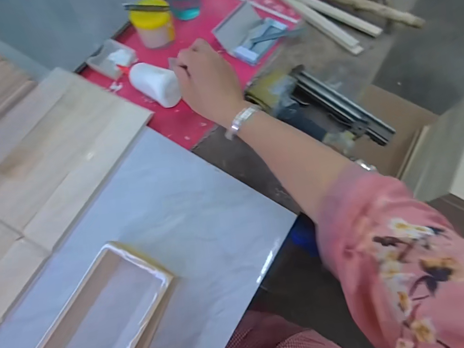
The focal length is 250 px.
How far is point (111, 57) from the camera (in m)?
0.53
